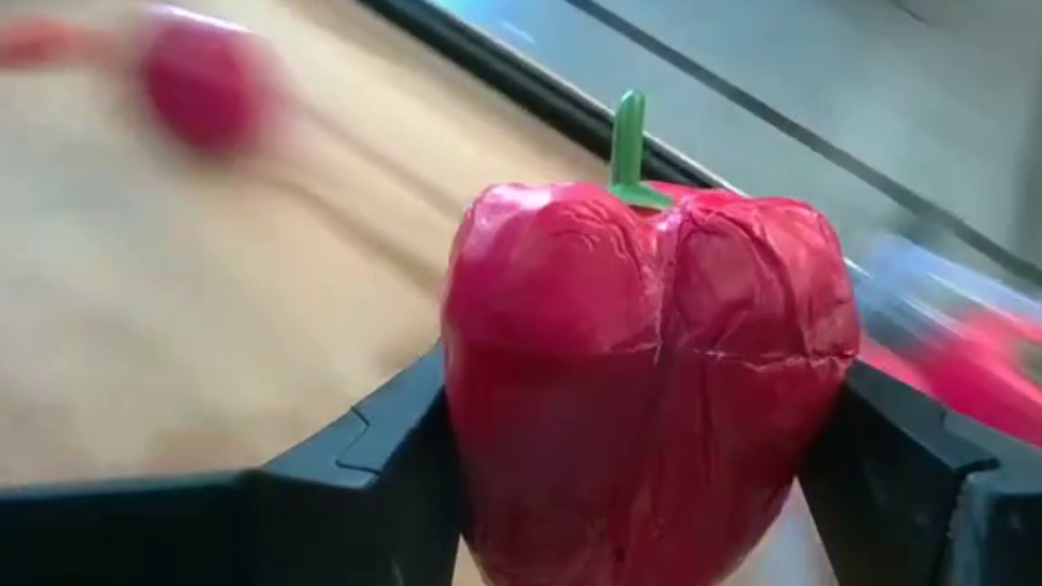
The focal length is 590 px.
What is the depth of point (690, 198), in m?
0.082
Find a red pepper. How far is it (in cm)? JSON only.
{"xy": [653, 330], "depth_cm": 7.2}
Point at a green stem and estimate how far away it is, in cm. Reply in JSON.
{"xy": [634, 187], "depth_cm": 9.5}
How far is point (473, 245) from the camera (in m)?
0.075
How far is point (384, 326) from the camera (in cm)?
28.2
